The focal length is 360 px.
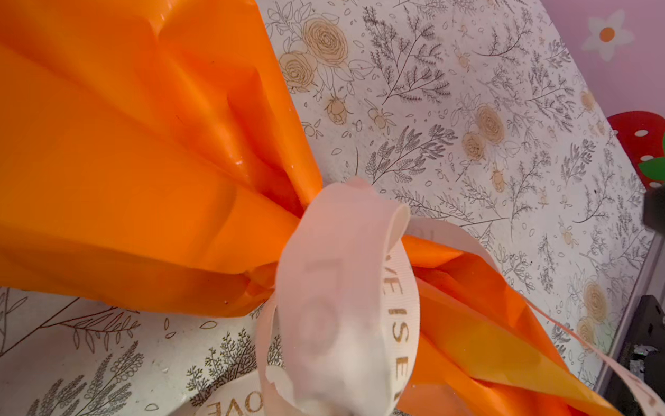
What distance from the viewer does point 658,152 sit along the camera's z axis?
1.619ft

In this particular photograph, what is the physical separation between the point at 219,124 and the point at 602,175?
18.63 inches

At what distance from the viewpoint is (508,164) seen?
0.341 m

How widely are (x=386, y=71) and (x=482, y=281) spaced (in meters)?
0.181

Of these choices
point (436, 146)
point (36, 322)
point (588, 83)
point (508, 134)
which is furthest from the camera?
point (588, 83)

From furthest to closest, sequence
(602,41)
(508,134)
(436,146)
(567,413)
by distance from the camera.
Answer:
1. (602,41)
2. (508,134)
3. (436,146)
4. (567,413)

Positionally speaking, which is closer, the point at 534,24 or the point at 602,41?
the point at 534,24

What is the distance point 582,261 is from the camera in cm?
36.1

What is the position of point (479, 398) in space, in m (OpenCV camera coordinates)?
(0.060, 0.072, 0.141)

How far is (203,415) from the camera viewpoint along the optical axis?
18.0cm

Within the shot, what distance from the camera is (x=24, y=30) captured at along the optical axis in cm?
10.7

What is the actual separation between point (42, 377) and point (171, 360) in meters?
0.049

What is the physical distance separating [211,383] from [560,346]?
29.8cm

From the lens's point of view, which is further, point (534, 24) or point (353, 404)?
point (534, 24)

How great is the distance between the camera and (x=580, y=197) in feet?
1.272

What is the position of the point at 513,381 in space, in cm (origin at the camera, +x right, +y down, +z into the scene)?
(6.9, 6.1, 13.2)

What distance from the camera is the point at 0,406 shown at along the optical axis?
0.152m

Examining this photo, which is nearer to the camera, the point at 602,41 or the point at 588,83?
the point at 602,41

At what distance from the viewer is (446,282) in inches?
7.83

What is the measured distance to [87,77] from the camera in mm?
117

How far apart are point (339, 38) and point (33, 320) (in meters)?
0.248

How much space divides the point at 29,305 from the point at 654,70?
0.681 meters

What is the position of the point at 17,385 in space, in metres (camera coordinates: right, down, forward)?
(-0.130, 0.068, 0.156)
